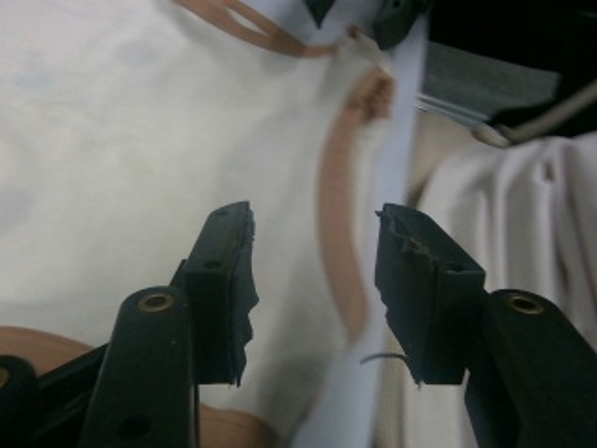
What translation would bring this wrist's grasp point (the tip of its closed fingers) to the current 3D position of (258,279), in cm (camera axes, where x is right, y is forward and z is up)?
(-1.9, 3.7, -1.3)

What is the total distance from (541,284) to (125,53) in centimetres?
23.3

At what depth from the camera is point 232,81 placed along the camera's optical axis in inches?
8.43

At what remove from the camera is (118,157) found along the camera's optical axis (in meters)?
0.17

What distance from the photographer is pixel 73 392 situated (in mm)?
63

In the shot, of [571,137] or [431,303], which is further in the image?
[571,137]

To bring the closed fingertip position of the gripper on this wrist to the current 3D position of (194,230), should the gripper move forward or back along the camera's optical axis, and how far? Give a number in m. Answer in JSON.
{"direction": "forward", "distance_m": 0.043}

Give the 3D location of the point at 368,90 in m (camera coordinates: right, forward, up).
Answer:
(0.039, 0.230, 0.075)

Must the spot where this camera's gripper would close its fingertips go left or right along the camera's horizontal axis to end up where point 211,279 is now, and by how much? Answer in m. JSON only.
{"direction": "left", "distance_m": 0.020}

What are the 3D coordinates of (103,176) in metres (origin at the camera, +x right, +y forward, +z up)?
(-0.081, 0.163, 0.020)

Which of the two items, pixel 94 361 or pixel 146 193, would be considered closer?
pixel 94 361

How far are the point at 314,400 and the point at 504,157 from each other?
211 mm

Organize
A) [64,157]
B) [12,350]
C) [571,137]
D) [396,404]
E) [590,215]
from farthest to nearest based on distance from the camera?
[571,137] → [590,215] → [64,157] → [396,404] → [12,350]

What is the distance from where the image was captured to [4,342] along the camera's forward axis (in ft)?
0.39

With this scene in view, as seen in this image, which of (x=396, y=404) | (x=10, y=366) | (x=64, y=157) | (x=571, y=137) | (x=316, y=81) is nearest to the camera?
(x=10, y=366)

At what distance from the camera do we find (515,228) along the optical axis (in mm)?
213

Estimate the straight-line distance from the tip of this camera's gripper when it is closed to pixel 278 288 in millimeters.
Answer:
41

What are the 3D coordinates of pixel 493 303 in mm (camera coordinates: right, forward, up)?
(34, 72, -14)

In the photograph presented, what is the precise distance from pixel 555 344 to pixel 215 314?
0.181 feet

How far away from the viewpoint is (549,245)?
0.20 meters

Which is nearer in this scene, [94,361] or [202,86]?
[94,361]

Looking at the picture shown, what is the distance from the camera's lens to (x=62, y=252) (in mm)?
141

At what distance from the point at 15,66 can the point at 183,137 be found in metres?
0.09

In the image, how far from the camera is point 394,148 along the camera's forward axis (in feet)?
0.68

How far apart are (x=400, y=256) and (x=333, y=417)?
0.07 meters

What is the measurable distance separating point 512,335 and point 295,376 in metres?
0.08

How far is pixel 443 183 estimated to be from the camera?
25.7cm
